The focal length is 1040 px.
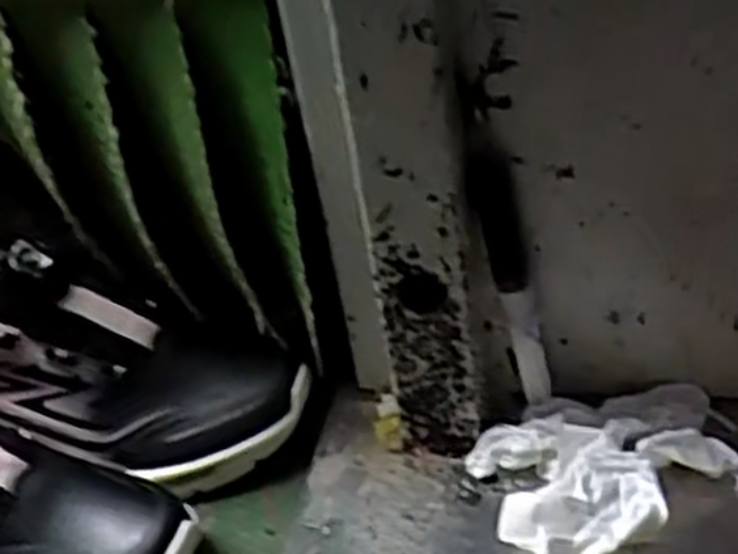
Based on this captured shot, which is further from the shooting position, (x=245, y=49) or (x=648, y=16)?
(x=245, y=49)

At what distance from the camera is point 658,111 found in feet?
1.368

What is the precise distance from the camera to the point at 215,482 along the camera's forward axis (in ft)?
1.747

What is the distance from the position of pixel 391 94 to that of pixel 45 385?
0.250 metres

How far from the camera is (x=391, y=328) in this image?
1.516 feet

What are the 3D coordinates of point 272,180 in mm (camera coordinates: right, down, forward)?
(-43, -43, 474)

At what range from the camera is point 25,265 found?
508 mm

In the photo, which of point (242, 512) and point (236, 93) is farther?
point (242, 512)

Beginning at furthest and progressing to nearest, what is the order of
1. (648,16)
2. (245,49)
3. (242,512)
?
(242,512) → (245,49) → (648,16)

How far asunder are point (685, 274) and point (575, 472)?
100 millimetres

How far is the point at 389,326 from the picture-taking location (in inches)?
18.17

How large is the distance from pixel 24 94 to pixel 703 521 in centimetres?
35.4

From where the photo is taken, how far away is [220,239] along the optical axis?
49.8 centimetres

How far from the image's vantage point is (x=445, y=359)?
0.466 metres

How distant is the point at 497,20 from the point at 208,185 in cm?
15.5

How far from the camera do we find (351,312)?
510 mm

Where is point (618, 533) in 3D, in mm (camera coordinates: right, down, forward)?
(106, 109, 436)

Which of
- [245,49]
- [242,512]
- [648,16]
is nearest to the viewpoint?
[648,16]

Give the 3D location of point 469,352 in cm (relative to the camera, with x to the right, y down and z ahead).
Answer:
(4.5, 3.4, 46.4)

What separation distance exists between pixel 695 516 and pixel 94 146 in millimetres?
315

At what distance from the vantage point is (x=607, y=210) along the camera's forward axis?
0.444m

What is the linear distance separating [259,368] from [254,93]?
0.514 feet

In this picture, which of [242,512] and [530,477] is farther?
[242,512]
